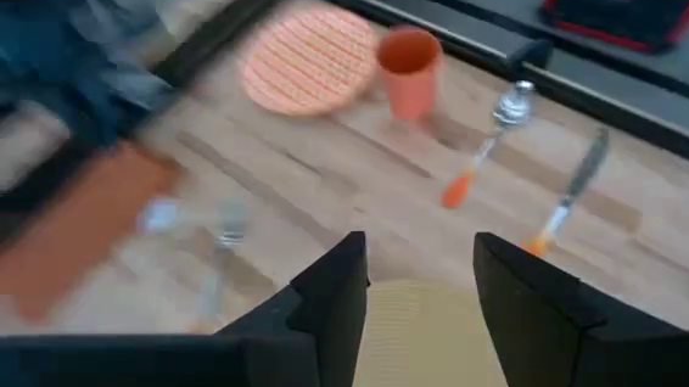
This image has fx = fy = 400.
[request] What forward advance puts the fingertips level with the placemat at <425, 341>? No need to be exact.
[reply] 0.24 m
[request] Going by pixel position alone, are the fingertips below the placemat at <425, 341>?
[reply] No
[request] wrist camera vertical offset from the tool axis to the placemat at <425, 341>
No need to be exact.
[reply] Down: 0.25 m
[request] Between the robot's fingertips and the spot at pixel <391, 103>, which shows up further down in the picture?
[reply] The robot's fingertips
